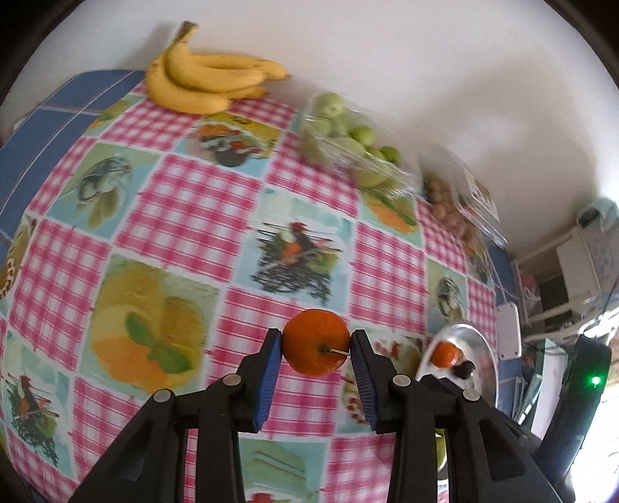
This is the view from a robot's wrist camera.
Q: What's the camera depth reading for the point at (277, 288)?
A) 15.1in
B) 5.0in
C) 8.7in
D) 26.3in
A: C
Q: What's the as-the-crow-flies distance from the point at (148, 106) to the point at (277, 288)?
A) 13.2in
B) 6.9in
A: A
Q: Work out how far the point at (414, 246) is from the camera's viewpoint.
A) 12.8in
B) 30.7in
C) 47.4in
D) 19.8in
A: A
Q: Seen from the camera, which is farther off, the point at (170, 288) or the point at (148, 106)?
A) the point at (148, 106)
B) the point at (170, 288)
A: A
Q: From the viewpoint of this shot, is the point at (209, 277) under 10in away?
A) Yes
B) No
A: A
